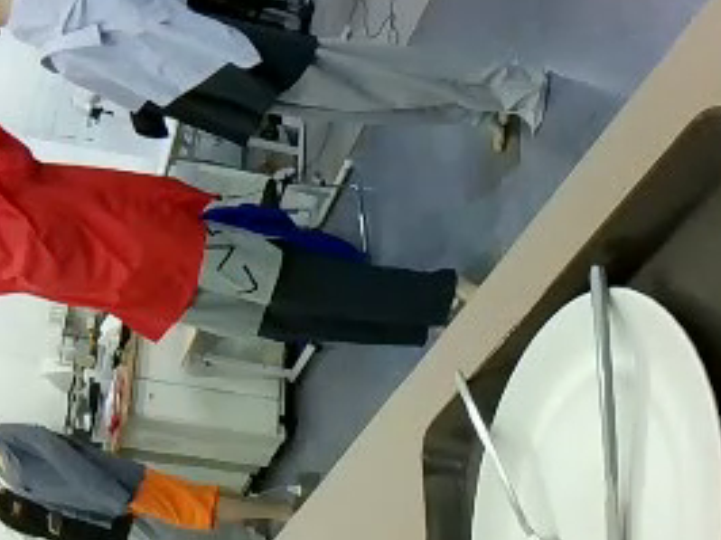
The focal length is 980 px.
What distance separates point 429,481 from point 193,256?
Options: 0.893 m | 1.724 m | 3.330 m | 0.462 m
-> 1.724 m
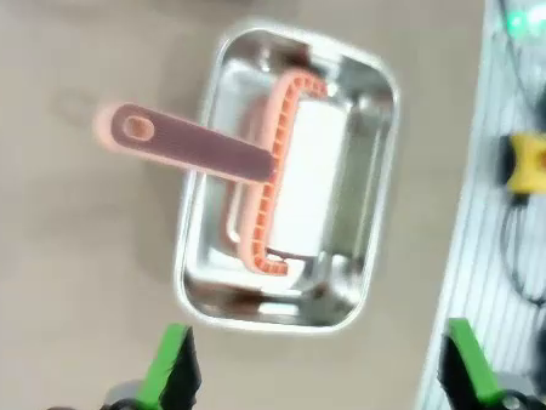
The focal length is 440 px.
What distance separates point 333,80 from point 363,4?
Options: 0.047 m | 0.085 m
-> 0.085 m
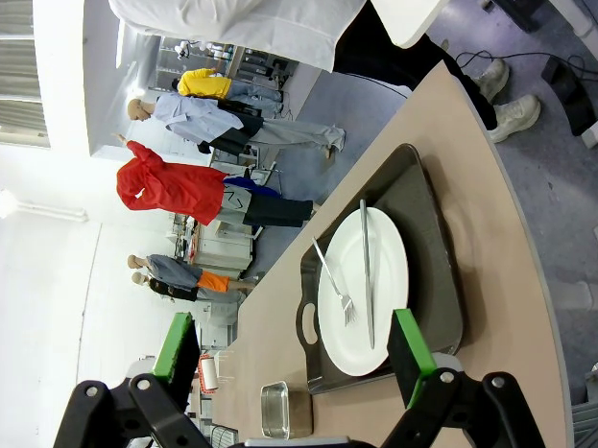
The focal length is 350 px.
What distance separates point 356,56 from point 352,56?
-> 0.011 m
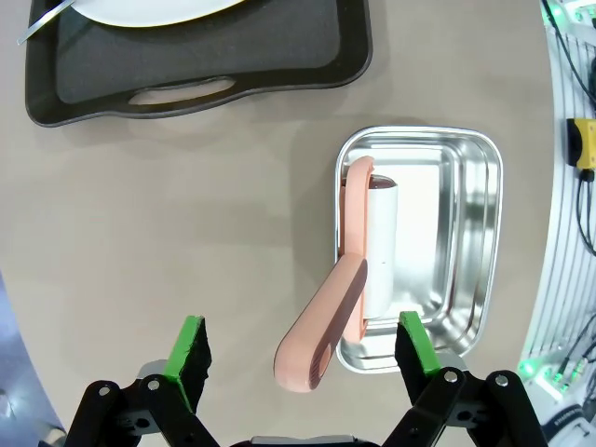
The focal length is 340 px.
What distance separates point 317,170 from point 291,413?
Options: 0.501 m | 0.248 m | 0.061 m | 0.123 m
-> 0.248 m
